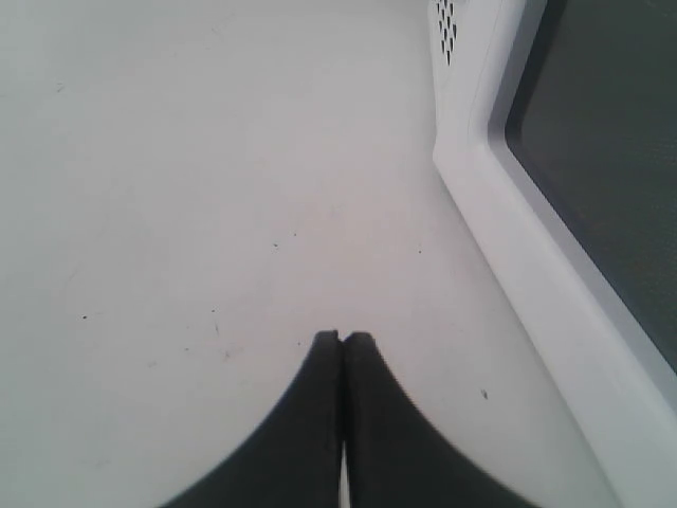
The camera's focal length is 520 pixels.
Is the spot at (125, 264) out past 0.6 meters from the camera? No.
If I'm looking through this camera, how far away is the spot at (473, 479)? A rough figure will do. Around 0.06 meters.
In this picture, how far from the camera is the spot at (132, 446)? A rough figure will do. Around 0.23 meters.
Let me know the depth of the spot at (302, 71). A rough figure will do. Around 0.50 meters.
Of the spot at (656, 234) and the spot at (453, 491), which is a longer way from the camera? The spot at (656, 234).
